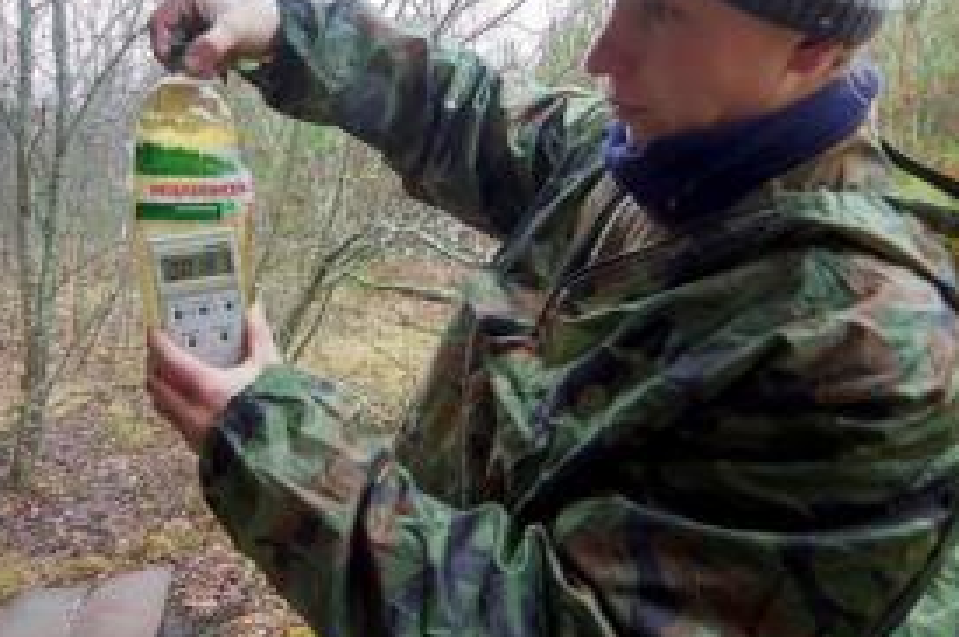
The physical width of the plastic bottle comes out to 10 centimeters.
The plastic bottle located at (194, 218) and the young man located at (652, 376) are 40 centimeters apart.
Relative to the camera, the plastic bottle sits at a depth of 92 centimeters.
